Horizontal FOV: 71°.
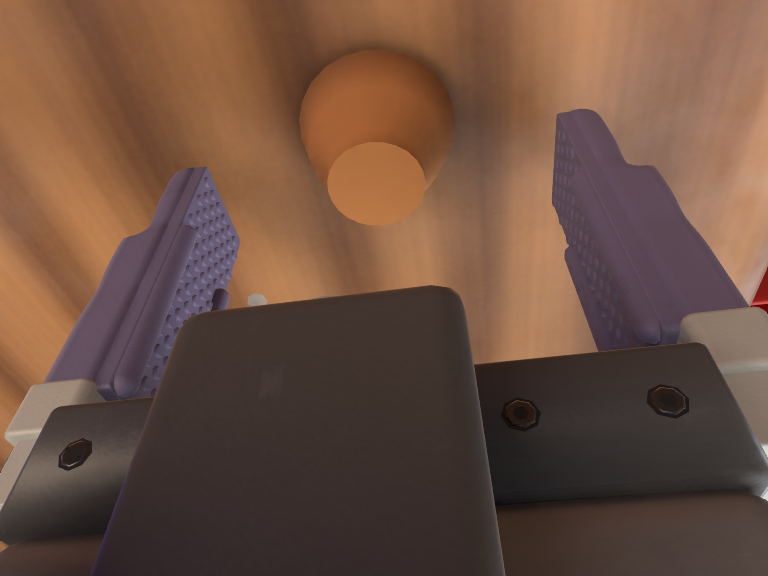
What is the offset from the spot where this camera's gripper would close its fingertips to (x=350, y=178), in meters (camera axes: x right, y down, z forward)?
(-0.008, 0.004, -0.024)

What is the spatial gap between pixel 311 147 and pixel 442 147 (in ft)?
0.112

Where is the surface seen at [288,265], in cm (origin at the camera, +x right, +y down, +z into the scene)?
(-3.5, -0.8, 19.6)

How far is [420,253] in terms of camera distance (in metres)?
0.192

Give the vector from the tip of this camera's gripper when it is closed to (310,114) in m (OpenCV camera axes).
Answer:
(-0.019, -0.015, -0.014)

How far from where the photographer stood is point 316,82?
14.2cm

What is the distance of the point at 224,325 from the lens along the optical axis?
0.188 ft

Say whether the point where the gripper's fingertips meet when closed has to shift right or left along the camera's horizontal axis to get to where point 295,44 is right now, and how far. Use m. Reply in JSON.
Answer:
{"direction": "left", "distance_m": 0.023}

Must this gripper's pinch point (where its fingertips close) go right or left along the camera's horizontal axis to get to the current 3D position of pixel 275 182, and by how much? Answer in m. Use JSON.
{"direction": "left", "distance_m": 0.034}

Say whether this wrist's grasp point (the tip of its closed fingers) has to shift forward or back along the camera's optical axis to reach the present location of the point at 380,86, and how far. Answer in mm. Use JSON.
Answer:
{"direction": "back", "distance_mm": 24}

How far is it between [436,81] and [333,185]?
0.132ft

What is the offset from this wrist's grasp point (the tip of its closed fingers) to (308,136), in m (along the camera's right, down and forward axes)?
(-0.020, -0.010, -0.013)

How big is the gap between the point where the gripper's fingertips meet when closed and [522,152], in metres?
0.044

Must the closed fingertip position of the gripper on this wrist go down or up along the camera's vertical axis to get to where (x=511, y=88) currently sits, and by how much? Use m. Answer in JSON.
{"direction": "up", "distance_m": 0.025}

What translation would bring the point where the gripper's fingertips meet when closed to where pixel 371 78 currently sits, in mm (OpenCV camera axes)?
(-3, -21, -22)

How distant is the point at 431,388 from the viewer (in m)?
0.047

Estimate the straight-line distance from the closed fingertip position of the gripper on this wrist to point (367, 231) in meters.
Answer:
0.032

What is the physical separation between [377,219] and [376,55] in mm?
41

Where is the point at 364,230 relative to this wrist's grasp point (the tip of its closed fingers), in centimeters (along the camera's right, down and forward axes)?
(-0.7, 1.1, 3.0)

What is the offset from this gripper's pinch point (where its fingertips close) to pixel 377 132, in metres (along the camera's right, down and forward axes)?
(-0.001, -0.006, -0.028)
